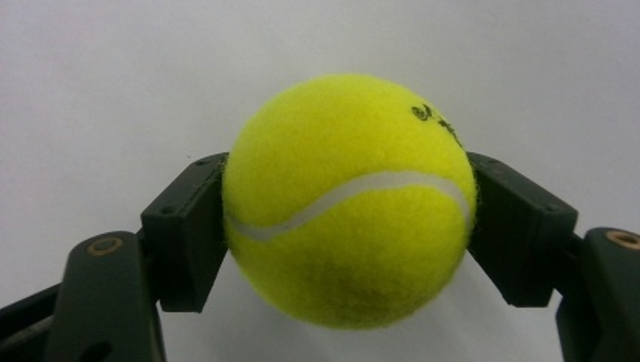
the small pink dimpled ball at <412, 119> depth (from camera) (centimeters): Not in frame
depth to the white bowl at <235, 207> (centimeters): Not in frame
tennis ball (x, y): <349, 201>
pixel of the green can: No green can in view
